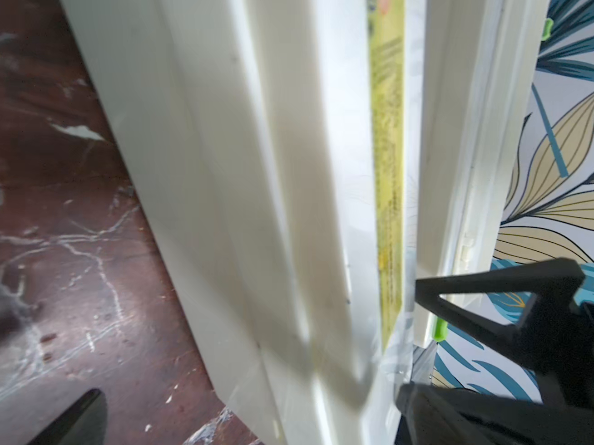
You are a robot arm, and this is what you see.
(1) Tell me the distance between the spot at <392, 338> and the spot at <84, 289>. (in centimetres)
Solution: The distance is about 12.1 cm.
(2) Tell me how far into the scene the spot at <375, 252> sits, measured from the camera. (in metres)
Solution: Looks like 0.094 m.
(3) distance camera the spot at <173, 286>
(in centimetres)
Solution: I'd say 14.4 cm.
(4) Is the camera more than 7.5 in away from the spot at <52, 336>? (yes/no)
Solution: no
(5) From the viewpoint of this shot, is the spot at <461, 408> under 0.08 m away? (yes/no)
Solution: no
